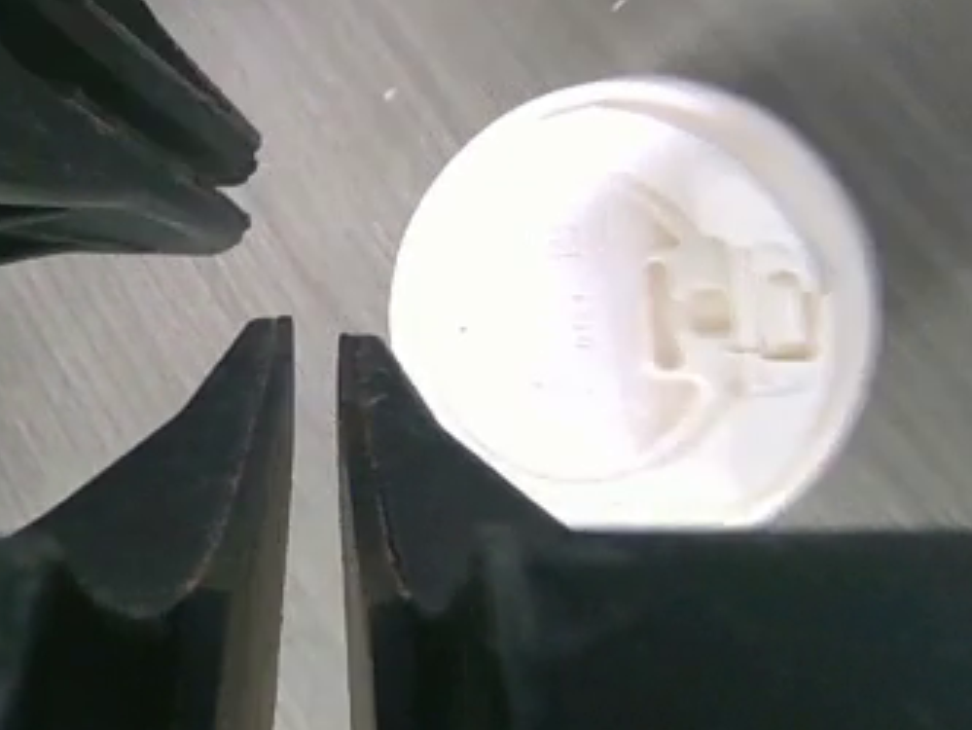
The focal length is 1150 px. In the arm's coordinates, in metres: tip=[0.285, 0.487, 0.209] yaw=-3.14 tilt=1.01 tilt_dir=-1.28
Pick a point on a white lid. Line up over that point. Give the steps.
White lid: pixel (634, 281)
Going straight down, the gripper lands at: (479, 342)
Error right in the image ≈ 0.029 m
Error up in the image ≈ 0.011 m
Image right, in the arm's axes = (cos(yaw), sin(yaw)) = (cos(-3.14), sin(-3.14)) = (-1.000, -0.002)
Image up, in the arm's axes = (-sin(yaw), cos(yaw)) = (0.002, -1.000)
Move = error right × image right + error up × image up = 0.029 × (-1.000, -0.002) + 0.011 × (0.002, -1.000) = (-0.029, -0.011) m
New position = tip + move = (0.285, 0.487) + (-0.029, -0.011) = (0.256, 0.476) m
Distance to move = √((-0.029)² + (-0.011)²) = 0.031 m
Lined up already (within 0.02 m)? 0.031 ≥ 0.02, so no
